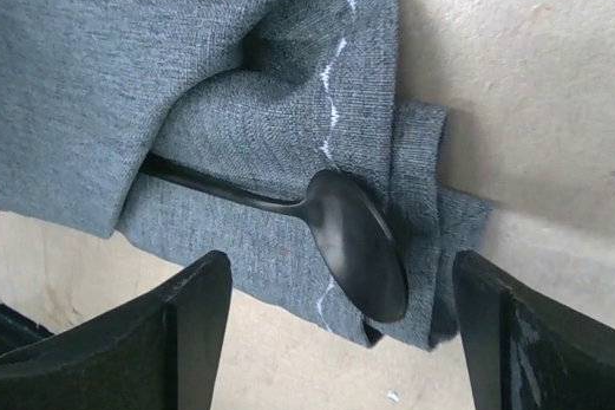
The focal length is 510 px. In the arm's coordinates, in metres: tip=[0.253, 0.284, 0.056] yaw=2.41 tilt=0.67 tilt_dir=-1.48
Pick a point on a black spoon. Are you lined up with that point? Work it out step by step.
Black spoon: at (335, 208)
Spot straight below the gripper: (343, 258)
Offset right in the image ≈ -0.004 m
Offset up in the image ≈ 0.014 m
Image right, in the arm's axes = (cos(yaw), sin(yaw)) = (cos(2.41), sin(2.41)) = (-0.744, 0.668)
Image up, in the arm's axes = (-sin(yaw), cos(yaw)) = (-0.668, -0.744)
Move = offset right × image right + offset up × image up = -0.004 × (-0.744, 0.668) + 0.014 × (-0.668, -0.744) = (-0.006, -0.013) m
Goal = tip + move = (0.253, 0.284) + (-0.006, -0.013) = (0.247, 0.271) m
Distance to move = √((-0.006)² + (-0.013)²) = 0.014 m
Lined up (within 0.02 m)? 0.014 < 0.02, so yes
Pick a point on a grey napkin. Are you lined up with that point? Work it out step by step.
Grey napkin: at (192, 46)
Spot straight below the gripper: (343, 258)
Offset right in the image ≈ -0.059 m
Offset up in the image ≈ 0.054 m
Image right, in the arm's axes = (cos(yaw), sin(yaw)) = (cos(2.41), sin(2.41)) = (-0.744, 0.668)
Image up, in the arm's axes = (-sin(yaw), cos(yaw)) = (-0.668, -0.744)
Move = offset right × image right + offset up × image up = -0.059 × (-0.744, 0.668) + 0.054 × (-0.668, -0.744) = (0.008, -0.080) m
Goal = tip + move = (0.253, 0.284) + (0.008, -0.080) = (0.261, 0.204) m
Distance to move = √(0.008² + (-0.080)²) = 0.080 m
Lined up (within 0.02 m)? 0.080 ≥ 0.02, so no
